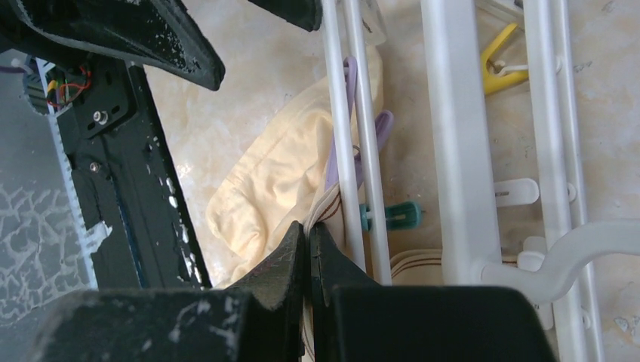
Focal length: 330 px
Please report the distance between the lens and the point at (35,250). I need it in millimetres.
348 mm
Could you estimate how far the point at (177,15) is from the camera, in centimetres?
10.8 cm
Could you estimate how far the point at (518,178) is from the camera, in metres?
0.208 m
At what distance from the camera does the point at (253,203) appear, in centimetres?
25.9 cm
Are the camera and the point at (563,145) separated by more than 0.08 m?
yes
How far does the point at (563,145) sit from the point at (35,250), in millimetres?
479 mm
